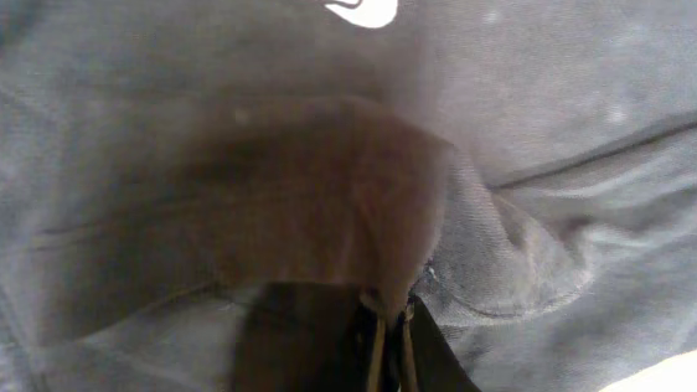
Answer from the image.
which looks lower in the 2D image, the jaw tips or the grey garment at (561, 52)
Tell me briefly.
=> The jaw tips are lower in the 2D image.
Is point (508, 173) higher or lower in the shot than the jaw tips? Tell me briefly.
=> Point (508, 173) is higher in the shot.
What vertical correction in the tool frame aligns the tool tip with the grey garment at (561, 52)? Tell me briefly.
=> 5.1 cm up.
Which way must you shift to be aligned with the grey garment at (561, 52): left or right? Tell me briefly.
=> Pretty sure it's right.
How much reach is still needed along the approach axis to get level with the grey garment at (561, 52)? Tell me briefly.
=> Something like 5.2 cm.
